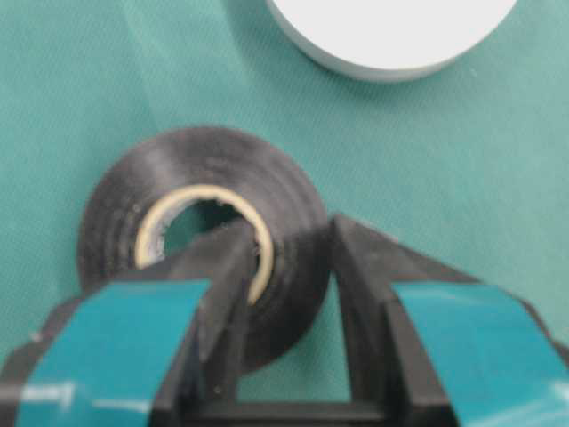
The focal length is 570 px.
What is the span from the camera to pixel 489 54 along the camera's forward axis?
0.556 feet

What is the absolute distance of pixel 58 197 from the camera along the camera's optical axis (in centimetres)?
17.1

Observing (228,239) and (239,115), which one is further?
(239,115)

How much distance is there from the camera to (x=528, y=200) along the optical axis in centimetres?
17.1

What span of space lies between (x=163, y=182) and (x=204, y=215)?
20mm

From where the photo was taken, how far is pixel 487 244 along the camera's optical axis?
17.1 cm

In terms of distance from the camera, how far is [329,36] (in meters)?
0.151

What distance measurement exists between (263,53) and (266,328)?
0.266ft

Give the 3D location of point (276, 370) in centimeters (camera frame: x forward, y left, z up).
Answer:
(17.2, 0.0, -4.9)

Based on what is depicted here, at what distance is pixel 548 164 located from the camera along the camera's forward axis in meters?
0.170

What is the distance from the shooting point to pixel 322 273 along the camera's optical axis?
0.523 feet

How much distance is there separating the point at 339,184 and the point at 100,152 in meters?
0.073

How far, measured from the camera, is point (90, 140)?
0.559ft

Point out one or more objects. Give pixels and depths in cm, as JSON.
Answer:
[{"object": "black tape roll", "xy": [169, 174], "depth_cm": 15.8}]

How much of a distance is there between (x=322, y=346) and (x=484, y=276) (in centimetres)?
5.3

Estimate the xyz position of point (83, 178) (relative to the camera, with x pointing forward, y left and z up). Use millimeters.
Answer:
(170, 58, 9)

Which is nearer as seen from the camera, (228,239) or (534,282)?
(228,239)
